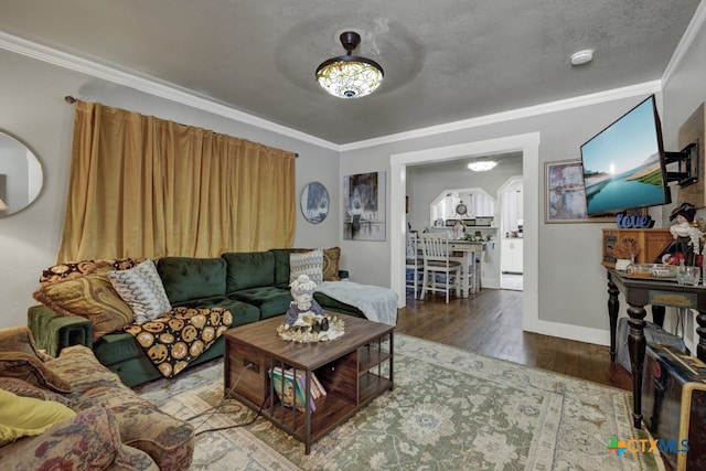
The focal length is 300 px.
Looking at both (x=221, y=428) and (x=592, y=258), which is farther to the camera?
(x=592, y=258)

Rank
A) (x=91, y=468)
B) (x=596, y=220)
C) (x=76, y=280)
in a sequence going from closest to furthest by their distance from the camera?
(x=91, y=468) → (x=76, y=280) → (x=596, y=220)

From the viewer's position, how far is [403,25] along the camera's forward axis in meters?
2.04

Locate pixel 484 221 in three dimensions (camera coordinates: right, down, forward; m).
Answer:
(2.94, -0.32, 6.78)

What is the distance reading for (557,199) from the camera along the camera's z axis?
324 centimetres

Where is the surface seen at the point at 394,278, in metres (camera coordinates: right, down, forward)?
(0.60, 0.63, 4.45)

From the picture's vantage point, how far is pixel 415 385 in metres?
2.18

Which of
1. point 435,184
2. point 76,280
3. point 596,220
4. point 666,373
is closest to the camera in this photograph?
point 666,373

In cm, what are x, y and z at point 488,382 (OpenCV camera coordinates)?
(99, 108, 224)

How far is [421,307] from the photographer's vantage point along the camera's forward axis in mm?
4445

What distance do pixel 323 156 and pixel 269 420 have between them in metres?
3.82

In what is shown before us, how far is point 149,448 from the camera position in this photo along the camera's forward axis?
89 cm

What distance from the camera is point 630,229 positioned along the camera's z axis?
2.24 m

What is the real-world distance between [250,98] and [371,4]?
1.82 meters

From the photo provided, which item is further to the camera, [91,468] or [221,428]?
[221,428]

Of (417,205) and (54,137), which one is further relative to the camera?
(417,205)

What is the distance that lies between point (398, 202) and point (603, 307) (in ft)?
8.48

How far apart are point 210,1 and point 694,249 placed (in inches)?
126

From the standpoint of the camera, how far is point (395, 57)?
2416 mm

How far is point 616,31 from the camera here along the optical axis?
2.08 meters

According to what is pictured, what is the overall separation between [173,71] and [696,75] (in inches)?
154

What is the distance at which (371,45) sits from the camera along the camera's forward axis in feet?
7.43

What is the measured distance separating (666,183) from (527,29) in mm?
1345
